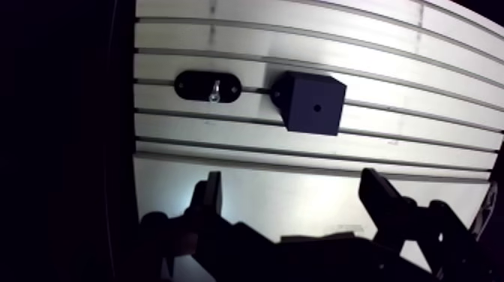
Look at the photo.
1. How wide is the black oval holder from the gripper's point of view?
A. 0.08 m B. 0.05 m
B
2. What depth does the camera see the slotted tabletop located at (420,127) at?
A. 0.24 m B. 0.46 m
B
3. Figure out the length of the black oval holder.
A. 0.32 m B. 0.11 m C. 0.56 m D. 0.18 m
B
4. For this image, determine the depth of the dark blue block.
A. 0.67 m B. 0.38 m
B
